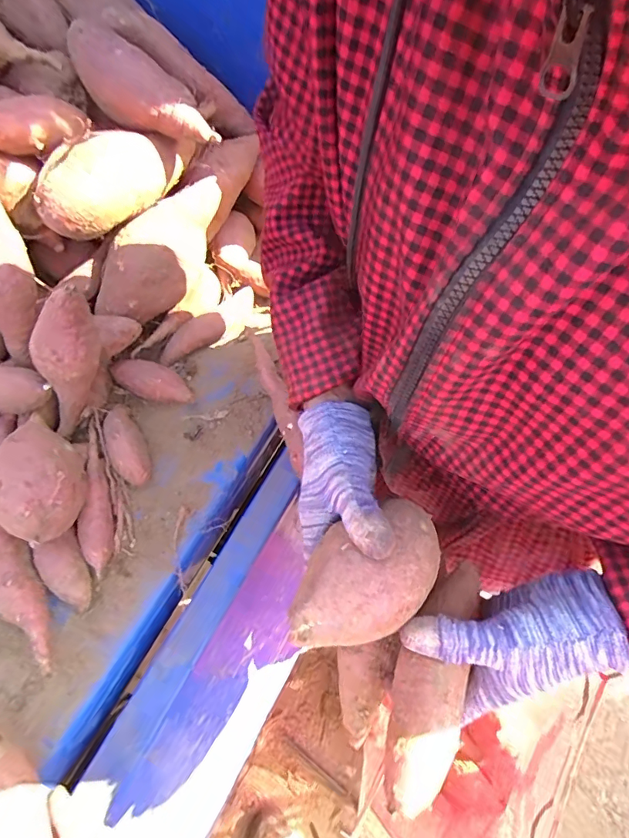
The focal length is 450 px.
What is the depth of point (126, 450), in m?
0.468
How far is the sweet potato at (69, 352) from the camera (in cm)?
43.7
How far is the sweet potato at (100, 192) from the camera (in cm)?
44.2
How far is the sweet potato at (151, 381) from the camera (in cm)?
52.0
